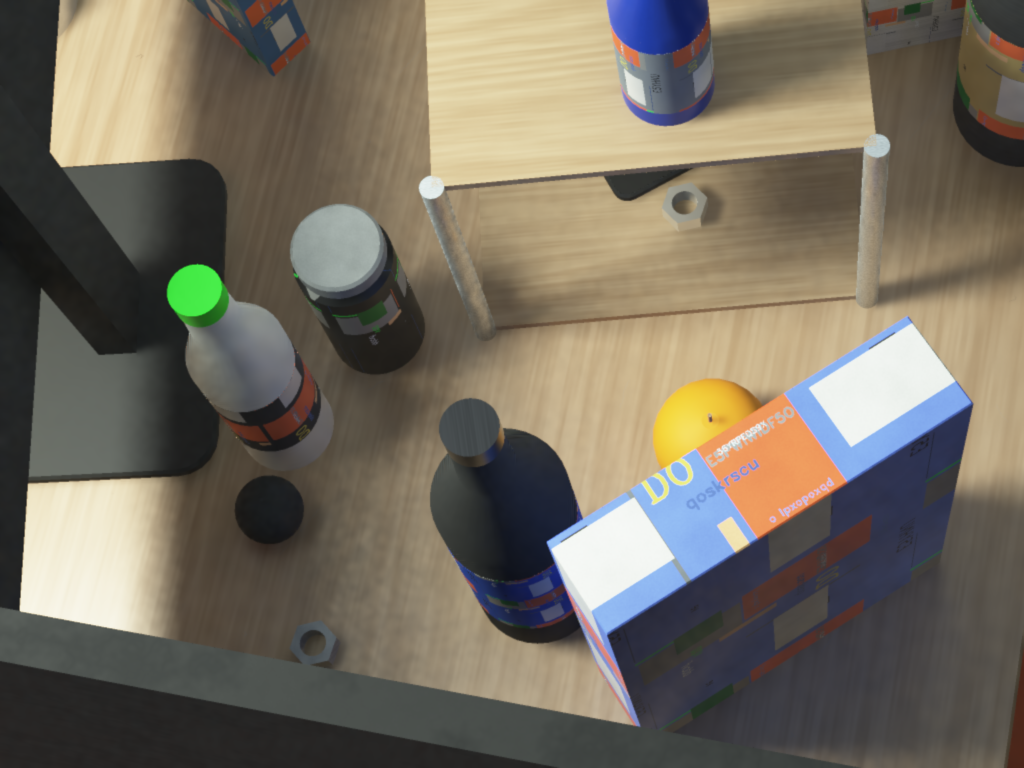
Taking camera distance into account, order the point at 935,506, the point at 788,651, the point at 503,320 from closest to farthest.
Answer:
the point at 935,506
the point at 788,651
the point at 503,320

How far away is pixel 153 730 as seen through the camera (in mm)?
938

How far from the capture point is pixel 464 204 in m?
1.454

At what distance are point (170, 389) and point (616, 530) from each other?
1.498 feet

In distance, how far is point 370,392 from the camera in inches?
55.82

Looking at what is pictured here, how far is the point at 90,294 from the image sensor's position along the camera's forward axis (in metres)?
1.345

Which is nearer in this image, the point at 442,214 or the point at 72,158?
the point at 442,214

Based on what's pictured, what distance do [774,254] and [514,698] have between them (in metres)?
0.325

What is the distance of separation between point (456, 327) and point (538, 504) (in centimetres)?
29.0

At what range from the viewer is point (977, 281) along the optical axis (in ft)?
4.567

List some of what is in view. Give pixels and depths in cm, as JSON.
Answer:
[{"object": "bottle", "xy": [505, 520], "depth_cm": 115.0}, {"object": "nut", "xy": [305, 635], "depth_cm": 135.9}]

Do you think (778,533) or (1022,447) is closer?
(778,533)

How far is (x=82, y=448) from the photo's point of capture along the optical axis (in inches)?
55.86

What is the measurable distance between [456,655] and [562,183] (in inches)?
12.45

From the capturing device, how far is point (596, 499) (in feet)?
4.512

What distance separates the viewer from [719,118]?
3.965ft

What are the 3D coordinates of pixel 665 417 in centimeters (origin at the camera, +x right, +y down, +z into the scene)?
(9.2, 2.0, 132.9)

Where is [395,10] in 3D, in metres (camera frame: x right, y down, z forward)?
(-0.079, -0.254, 1.509)
